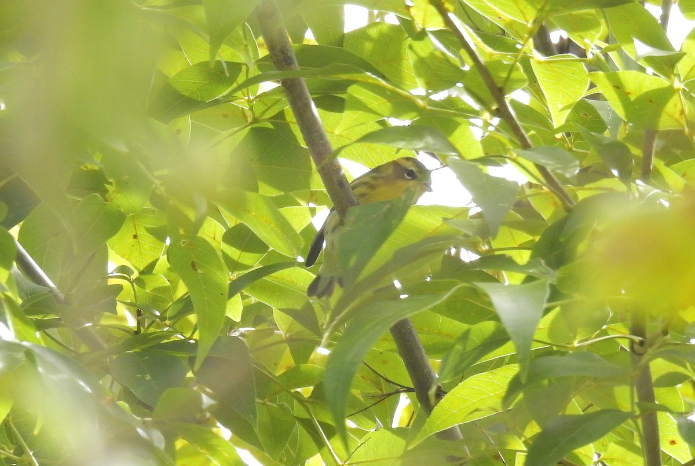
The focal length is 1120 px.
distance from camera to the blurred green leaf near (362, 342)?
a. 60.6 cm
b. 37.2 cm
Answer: a
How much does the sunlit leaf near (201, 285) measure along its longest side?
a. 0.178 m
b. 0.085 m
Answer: b
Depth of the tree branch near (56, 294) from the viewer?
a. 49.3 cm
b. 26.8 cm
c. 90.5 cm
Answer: c
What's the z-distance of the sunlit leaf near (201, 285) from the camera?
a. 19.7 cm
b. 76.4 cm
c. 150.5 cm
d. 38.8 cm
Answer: b
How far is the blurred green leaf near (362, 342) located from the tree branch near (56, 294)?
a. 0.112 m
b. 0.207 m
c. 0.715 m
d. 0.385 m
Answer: d
